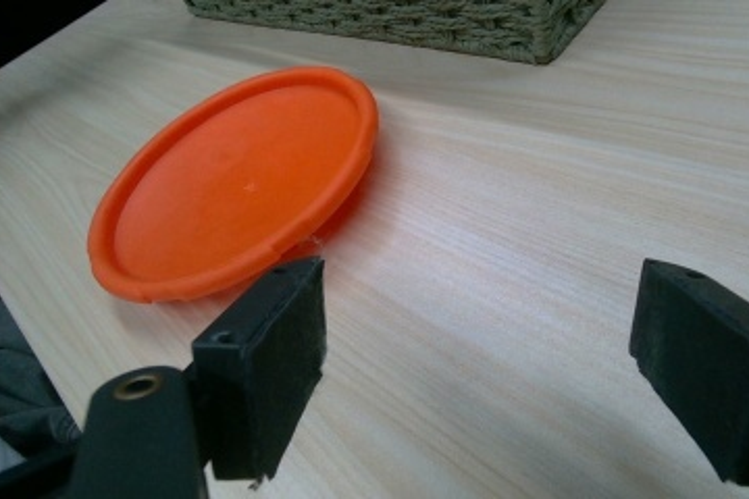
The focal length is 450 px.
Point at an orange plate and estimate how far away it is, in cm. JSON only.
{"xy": [246, 171], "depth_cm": 23.8}
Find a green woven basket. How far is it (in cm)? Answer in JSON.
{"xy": [517, 30], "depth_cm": 22.0}
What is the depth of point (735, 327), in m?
0.067
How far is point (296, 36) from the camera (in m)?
0.333
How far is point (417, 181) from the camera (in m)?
0.203
